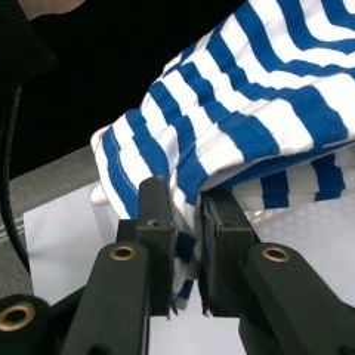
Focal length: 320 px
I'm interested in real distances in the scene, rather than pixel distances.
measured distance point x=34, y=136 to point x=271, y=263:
113.0 cm
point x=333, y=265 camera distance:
31.5 cm
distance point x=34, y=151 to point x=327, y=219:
103.4 cm
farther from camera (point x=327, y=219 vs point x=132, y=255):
point x=327, y=219
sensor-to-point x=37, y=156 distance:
114.2 cm
